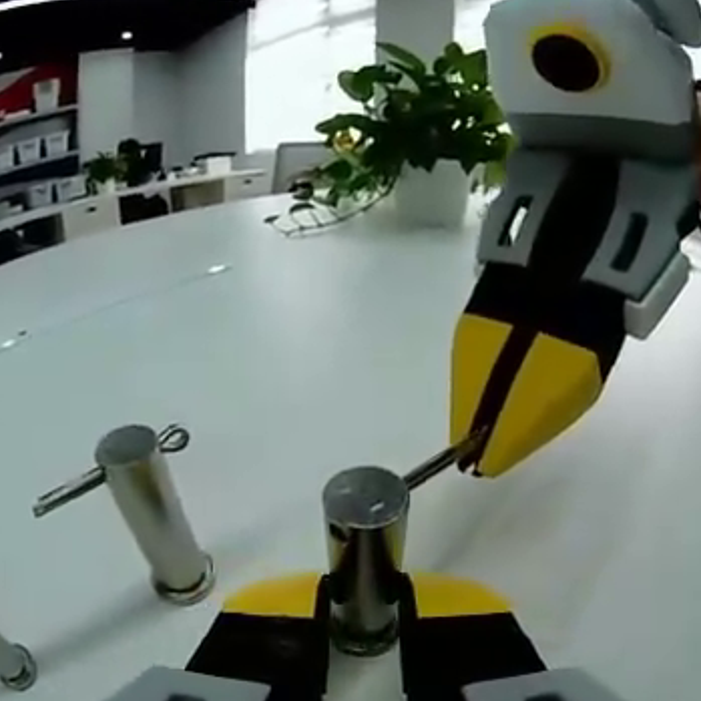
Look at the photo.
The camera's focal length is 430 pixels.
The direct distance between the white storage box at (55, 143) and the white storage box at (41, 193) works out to 24 inches.
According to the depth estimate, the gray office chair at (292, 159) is 73 inches from the camera.
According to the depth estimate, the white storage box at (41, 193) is 132 inches from the camera.
